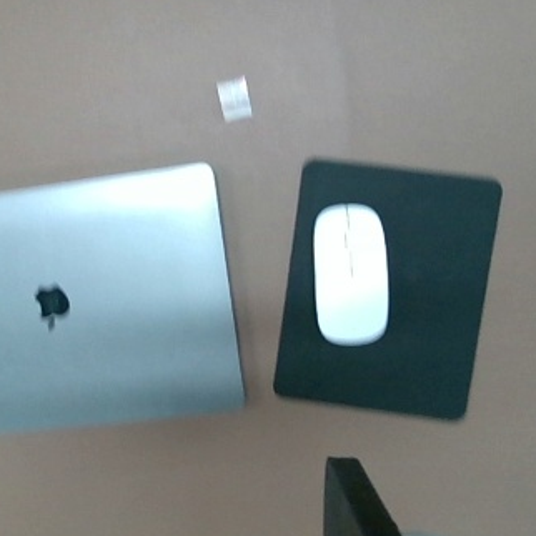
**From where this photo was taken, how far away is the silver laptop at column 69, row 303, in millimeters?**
555 millimeters

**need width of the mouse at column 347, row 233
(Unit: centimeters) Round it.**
6 centimeters

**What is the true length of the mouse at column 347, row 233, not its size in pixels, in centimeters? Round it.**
12 centimeters

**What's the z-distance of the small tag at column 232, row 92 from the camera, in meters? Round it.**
0.54 meters

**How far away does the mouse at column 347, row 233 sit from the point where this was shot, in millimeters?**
532 millimeters

